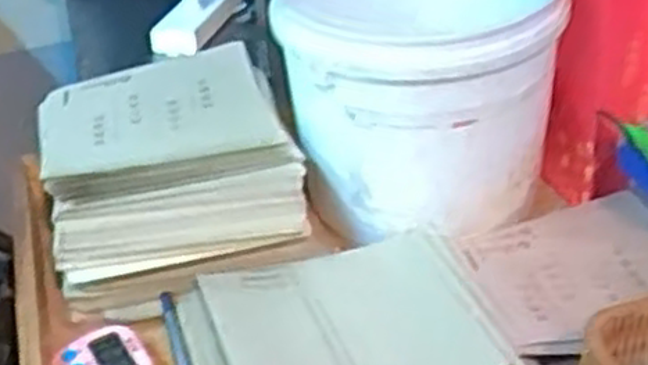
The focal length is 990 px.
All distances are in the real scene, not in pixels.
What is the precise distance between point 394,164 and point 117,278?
0.212 metres

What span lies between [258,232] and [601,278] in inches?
9.55

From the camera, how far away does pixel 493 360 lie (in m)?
0.594

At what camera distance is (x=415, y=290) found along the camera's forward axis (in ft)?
2.166

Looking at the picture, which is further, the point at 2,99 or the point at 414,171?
the point at 2,99

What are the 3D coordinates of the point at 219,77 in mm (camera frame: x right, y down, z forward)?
(-85, -86, 807)

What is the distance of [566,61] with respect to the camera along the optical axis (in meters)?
0.747

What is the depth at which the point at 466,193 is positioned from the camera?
0.717 metres

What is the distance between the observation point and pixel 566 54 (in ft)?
2.440

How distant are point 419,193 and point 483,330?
13.8cm

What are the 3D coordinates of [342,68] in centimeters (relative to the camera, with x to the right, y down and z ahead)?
(1.2, -7.7, 66.6)

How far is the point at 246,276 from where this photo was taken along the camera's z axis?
2.292ft

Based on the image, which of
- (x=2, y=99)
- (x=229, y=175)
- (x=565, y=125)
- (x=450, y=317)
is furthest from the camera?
(x=2, y=99)

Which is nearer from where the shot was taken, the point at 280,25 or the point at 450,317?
the point at 450,317

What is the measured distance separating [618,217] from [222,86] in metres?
0.328

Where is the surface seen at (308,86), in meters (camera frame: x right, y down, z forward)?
(-0.011, -0.068, 0.700)

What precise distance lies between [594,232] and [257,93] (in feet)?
0.928

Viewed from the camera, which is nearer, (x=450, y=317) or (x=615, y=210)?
(x=450, y=317)

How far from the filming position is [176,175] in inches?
27.49

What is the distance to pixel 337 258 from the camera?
0.712 metres

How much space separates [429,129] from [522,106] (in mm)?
71

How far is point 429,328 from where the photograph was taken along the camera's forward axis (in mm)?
623

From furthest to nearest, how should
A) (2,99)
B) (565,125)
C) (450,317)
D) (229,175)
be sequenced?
1. (2,99)
2. (565,125)
3. (229,175)
4. (450,317)
